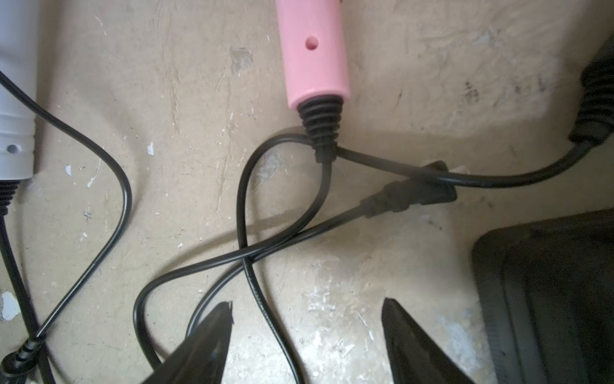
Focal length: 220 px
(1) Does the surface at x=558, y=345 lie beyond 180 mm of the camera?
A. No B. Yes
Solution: A. No
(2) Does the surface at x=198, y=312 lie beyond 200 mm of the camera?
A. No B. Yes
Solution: A. No
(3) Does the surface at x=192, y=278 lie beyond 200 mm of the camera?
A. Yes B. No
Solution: B. No
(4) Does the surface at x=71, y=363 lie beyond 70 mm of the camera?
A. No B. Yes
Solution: B. Yes
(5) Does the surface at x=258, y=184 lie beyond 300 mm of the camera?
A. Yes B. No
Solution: B. No
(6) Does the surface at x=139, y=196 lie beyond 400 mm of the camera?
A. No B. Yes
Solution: A. No
